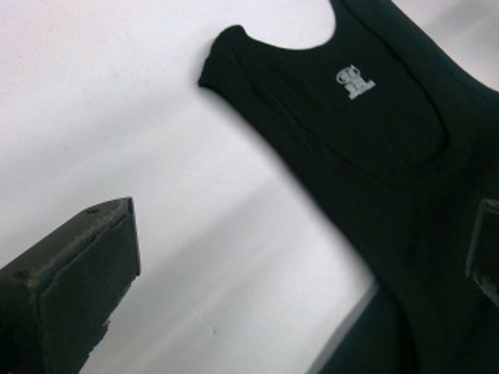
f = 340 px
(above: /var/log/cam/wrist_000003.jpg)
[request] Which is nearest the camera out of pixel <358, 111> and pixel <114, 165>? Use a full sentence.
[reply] Between pixel <358, 111> and pixel <114, 165>, the one closer to the camera is pixel <114, 165>.
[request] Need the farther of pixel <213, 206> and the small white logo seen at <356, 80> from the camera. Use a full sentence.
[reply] Of pixel <213, 206> and the small white logo seen at <356, 80>, the more distant from the viewpoint is the small white logo seen at <356, 80>.
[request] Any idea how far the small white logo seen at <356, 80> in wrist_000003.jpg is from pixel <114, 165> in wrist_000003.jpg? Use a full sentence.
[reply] The real-world distance between the small white logo seen at <356, 80> in wrist_000003.jpg and pixel <114, 165> in wrist_000003.jpg is approximately 18.1 cm.
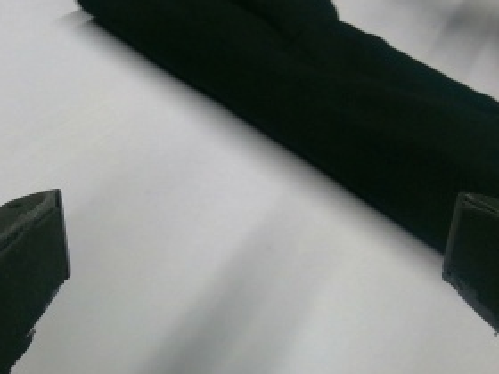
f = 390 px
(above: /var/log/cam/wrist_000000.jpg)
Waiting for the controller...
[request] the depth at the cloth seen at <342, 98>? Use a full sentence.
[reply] Relative to the camera, the cloth seen at <342, 98> sits at a depth of 25.2 cm.
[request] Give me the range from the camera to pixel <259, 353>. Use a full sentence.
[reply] The camera sees pixel <259, 353> at a depth of 16.8 cm.
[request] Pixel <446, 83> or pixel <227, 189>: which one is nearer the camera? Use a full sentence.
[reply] Of pixel <446, 83> and pixel <227, 189>, the camera is closer to pixel <227, 189>.
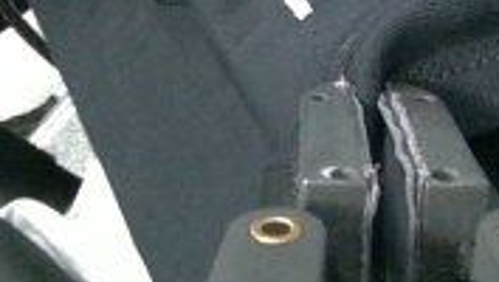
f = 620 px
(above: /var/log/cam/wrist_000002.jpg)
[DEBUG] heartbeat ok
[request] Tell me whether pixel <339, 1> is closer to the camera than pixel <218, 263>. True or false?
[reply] false
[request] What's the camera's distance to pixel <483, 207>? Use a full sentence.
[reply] The depth at pixel <483, 207> is 7.4 cm.
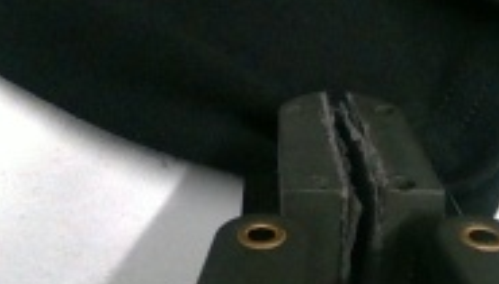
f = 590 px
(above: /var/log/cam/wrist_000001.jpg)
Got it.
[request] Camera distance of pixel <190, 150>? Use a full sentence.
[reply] Looking through the camera, pixel <190, 150> is about 12.0 cm away.
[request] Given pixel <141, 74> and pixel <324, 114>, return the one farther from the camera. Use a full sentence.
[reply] In this photo, of pixel <141, 74> and pixel <324, 114>, the more distant one is pixel <141, 74>.
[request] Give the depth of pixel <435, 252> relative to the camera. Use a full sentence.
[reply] The distance between the lens and pixel <435, 252> is 7.0 cm.
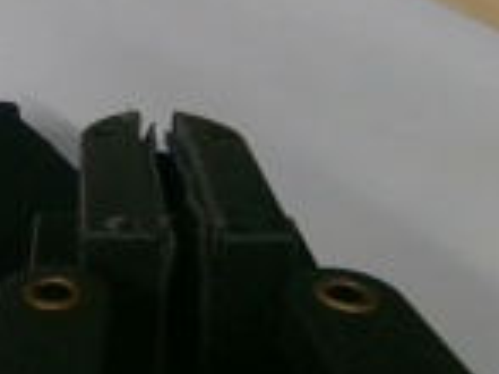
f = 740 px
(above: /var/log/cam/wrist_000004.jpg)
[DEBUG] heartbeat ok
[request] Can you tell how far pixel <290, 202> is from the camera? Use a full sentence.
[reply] Judging by eye, pixel <290, 202> is 23.3 cm from the camera.
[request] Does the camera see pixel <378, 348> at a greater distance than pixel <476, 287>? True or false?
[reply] false
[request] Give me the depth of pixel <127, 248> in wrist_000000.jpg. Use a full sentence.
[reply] Pixel <127, 248> in wrist_000000.jpg lies at roughly 18.3 cm from the camera.
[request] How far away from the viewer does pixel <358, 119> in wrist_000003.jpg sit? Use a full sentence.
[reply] The image puts pixel <358, 119> in wrist_000003.jpg at a depth of 23.7 cm.
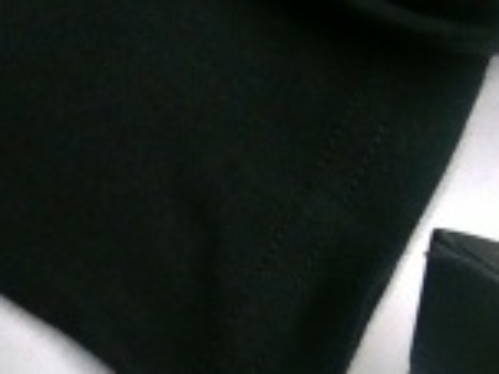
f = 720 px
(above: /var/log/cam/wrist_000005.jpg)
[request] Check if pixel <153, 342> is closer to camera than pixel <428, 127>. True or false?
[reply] true
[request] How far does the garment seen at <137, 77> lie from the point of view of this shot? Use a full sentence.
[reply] The distance from the camera to the garment seen at <137, 77> is 12.7 cm.
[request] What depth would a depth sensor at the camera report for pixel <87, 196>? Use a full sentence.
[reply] Looking through the camera, pixel <87, 196> is about 11.4 cm away.
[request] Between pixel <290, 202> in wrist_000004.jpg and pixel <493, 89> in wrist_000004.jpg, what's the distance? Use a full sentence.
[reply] The estimated distance from pixel <493, 89> in wrist_000004.jpg to pixel <290, 202> in wrist_000004.jpg is 7.7 cm.
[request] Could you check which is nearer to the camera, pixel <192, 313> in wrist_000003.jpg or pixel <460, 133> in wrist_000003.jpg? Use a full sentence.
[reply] Looking at pixel <192, 313> in wrist_000003.jpg and pixel <460, 133> in wrist_000003.jpg, the camera sits closer to pixel <192, 313> in wrist_000003.jpg.
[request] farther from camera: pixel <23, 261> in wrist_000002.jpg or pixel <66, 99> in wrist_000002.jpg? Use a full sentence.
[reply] Between pixel <23, 261> in wrist_000002.jpg and pixel <66, 99> in wrist_000002.jpg, the more distant from the lens is pixel <66, 99> in wrist_000002.jpg.
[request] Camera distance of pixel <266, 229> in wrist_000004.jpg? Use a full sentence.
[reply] Pixel <266, 229> in wrist_000004.jpg is at a depth of 8.3 cm.
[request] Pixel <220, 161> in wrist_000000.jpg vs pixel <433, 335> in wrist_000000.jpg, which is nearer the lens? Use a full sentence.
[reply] The nearer to the camera, of pixel <220, 161> in wrist_000000.jpg and pixel <433, 335> in wrist_000000.jpg, is pixel <433, 335> in wrist_000000.jpg.
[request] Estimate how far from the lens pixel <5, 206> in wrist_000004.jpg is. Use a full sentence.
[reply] The distance from the camera to pixel <5, 206> in wrist_000004.jpg is 21.8 cm.
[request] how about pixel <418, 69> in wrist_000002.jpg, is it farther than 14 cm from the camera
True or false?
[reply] false
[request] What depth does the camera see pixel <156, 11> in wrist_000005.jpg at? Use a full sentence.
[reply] Measured from the camera, pixel <156, 11> in wrist_000005.jpg is 13.5 cm away.
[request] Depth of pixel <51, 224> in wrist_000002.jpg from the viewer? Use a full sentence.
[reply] The distance from the camera to pixel <51, 224> in wrist_000002.jpg is 32.6 cm.
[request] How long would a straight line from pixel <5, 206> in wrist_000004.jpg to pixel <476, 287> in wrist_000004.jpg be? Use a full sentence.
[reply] Pixel <5, 206> in wrist_000004.jpg and pixel <476, 287> in wrist_000004.jpg are 13.7 cm apart.
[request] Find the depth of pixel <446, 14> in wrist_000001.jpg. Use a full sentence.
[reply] Along the camera's viewing axis, pixel <446, 14> in wrist_000001.jpg is 13.7 cm out.
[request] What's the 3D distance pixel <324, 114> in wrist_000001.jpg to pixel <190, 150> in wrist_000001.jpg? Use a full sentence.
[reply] Measured in 3D, the distance from pixel <324, 114> in wrist_000001.jpg to pixel <190, 150> in wrist_000001.jpg is 3.5 cm.
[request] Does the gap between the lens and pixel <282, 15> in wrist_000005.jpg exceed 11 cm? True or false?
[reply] true
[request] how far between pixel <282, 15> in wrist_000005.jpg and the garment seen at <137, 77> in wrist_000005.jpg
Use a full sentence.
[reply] The real-world distance between pixel <282, 15> in wrist_000005.jpg and the garment seen at <137, 77> in wrist_000005.jpg is approximately 3.3 cm.
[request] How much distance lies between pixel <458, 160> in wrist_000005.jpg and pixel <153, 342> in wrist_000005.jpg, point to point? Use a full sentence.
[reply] As the crow flies, pixel <458, 160> in wrist_000005.jpg to pixel <153, 342> in wrist_000005.jpg is 7.0 cm.
